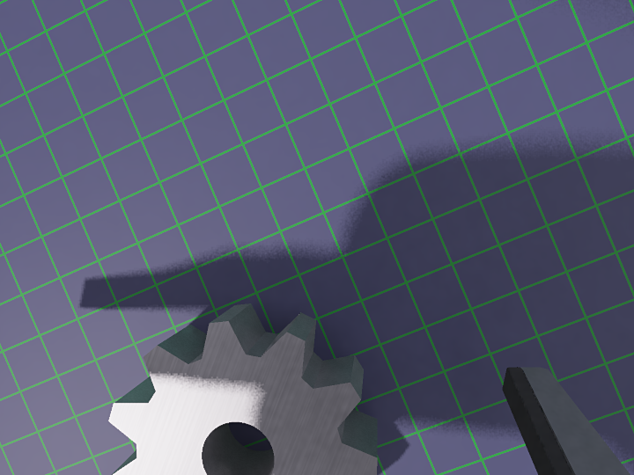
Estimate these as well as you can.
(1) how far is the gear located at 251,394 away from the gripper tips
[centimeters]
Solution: 0.3
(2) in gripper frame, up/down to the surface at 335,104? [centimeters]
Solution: up: 3.4
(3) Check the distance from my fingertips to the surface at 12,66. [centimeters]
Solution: 7.2
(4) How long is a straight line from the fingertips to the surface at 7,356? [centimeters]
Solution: 5.2
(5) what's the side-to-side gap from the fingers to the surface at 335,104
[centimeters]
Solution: right: 1.5
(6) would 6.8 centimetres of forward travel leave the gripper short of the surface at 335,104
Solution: no
